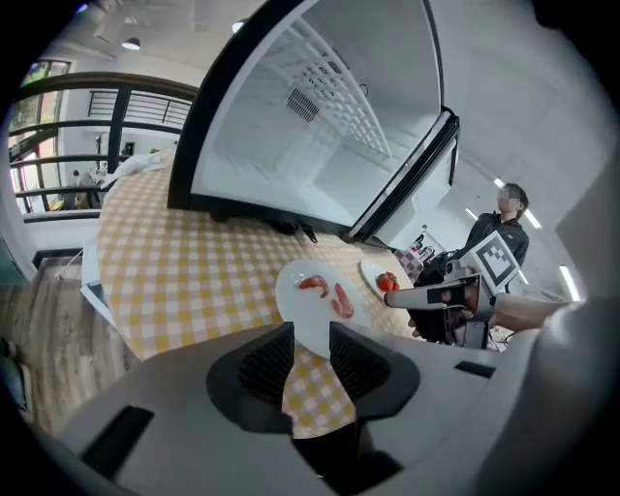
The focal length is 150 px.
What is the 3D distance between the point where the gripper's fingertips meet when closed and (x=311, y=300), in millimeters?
82

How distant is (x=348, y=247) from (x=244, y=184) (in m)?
0.312

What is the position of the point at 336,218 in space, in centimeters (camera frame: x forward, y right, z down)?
(35.3, 6.1, -7.7)

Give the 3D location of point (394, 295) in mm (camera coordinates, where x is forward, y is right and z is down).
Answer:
(185, 116, 65)

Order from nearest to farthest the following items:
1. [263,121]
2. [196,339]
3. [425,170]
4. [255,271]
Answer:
[196,339]
[255,271]
[263,121]
[425,170]

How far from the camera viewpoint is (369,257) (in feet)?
1.492

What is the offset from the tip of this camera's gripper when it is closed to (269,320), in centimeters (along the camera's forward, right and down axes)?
(3.1, -5.2, 2.0)

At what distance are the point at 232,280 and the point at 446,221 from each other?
6.204m

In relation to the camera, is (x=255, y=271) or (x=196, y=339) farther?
(x=255, y=271)

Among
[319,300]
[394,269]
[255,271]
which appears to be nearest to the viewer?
[255,271]

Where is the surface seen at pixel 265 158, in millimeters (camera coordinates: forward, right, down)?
(327, -116, -231)

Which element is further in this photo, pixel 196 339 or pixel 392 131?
pixel 392 131

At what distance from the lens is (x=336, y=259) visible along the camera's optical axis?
1.050 feet

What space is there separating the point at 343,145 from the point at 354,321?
1.577 feet

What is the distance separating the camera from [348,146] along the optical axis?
1.285ft

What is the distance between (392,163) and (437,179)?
0.222 meters

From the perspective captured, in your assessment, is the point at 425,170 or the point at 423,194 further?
the point at 423,194

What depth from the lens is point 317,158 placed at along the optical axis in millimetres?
414

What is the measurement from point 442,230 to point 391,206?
18.917ft

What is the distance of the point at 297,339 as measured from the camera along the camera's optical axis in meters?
0.140

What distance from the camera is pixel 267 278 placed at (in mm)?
180

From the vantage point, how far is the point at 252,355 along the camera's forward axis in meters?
0.061

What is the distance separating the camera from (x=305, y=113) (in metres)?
0.290

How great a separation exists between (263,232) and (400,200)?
345 mm

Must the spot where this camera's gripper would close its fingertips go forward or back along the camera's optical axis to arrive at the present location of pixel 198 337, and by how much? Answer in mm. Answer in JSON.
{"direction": "back", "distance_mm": 18}

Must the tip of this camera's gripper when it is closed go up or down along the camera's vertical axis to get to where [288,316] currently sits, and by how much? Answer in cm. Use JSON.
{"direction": "down", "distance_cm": 2.2}

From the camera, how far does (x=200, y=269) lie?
135 millimetres
